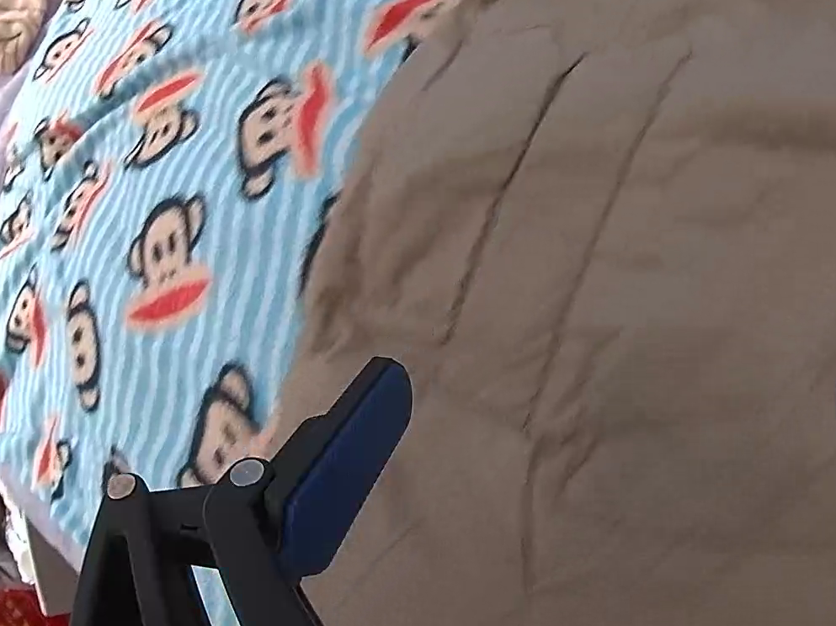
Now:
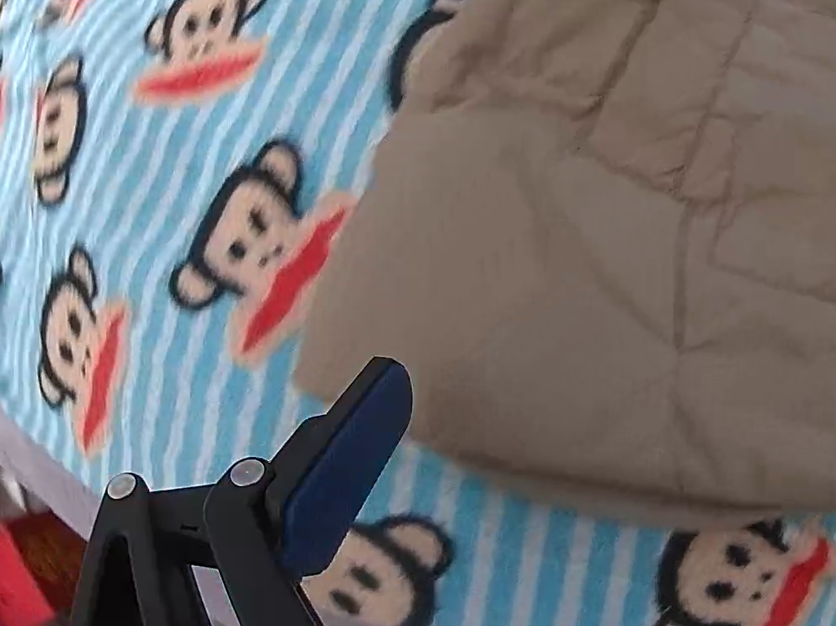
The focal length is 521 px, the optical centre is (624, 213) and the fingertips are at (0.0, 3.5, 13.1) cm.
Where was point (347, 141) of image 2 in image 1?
[280, 360]
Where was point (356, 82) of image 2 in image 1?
[279, 302]
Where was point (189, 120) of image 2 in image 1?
[169, 345]
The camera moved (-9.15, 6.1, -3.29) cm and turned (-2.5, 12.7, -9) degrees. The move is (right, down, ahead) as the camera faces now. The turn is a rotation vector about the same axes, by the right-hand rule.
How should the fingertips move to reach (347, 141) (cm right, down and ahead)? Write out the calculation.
In image 1: (280, 360)
Lens distortion: too large to triangulate
Depth ≈ 18.4 cm
Right of the camera ≈ -11.0 cm
Down from the camera ≈ -2.8 cm
From the fingertips = (right, down, depth) - fingertips = (-11.0, -2.8, 18.4) - (0.0, 3.5, 13.1) = (-11.0, -6.3, 5.3) cm
Between the fingers? no
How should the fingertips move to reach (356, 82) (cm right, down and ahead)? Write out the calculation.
In image 1: (279, 302)
Lens distortion: too large to triangulate
Depth ≈ 19.2 cm
Right of the camera ≈ -11.2 cm
Down from the camera ≈ -5.5 cm
From the fingertips = (right, down, depth) - fingertips = (-11.2, -5.5, 19.2) - (0.0, 3.5, 13.1) = (-11.2, -9.0, 6.1) cm
Between the fingers? no
